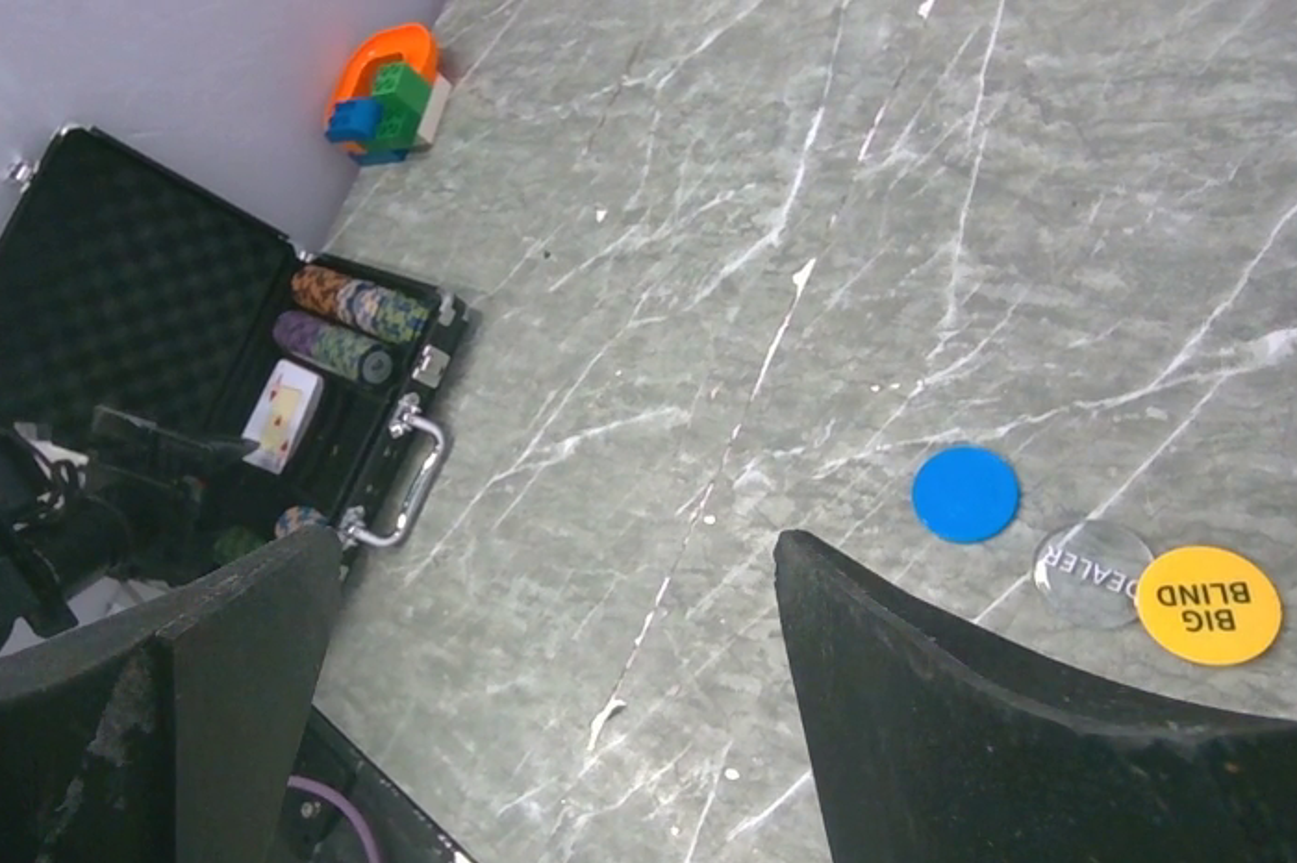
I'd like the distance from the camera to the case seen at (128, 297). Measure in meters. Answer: 0.678 m
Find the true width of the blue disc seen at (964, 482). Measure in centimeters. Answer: 4.9 cm
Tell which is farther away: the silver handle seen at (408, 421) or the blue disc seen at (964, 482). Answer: the silver handle
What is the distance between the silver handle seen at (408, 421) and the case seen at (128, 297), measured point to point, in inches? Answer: 11.2 in
